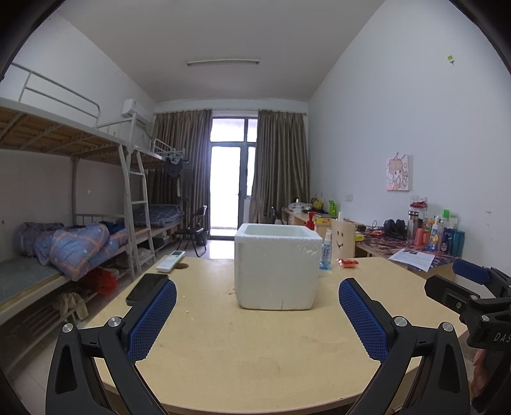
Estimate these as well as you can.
[request] Is the white foam block seen at x=275, y=258 narrow enough for the jaws at an opening of 30 centimeters? True or false?
[reply] True
[request] Does the white foam block seen at x=275, y=258 appear to the left or to the right of the black phone in the frame?
[reply] Right
[request] Should the remote be moved right or left so that it lands in the horizontal middle of the photo?
[reply] Right
[request] When the small spray bottle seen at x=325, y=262 is moved to the black phone, does it go right or left in the photo?
[reply] Left
